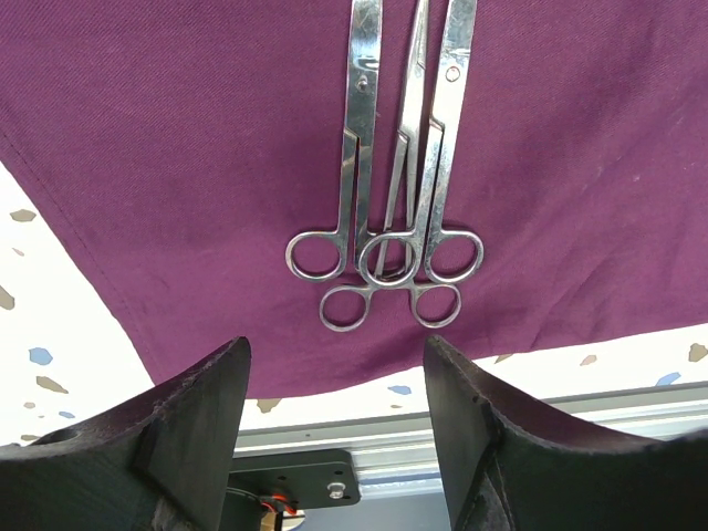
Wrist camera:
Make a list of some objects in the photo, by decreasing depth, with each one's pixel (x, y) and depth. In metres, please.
- silver surgical scissors: [426, 232]; 0.180 m
- purple cloth: [175, 151]; 0.157 m
- silver surgical scissors: [407, 136]; 0.154 m
- silver surgical scissors: [363, 64]; 0.139 m

